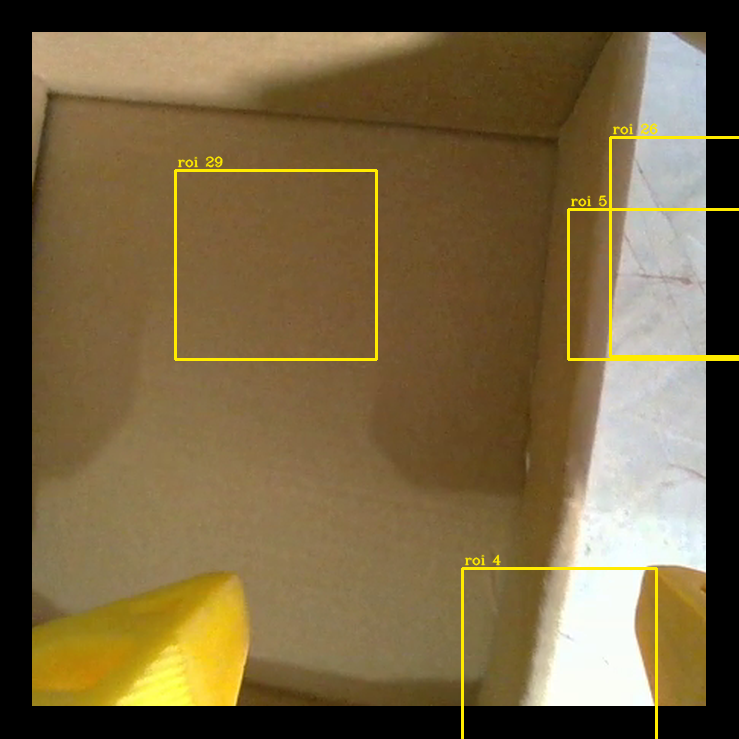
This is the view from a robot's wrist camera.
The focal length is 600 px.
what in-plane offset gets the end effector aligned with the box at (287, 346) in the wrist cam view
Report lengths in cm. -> Left by 3.9 cm, up by 1.1 cm
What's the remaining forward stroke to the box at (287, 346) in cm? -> 7.5 cm
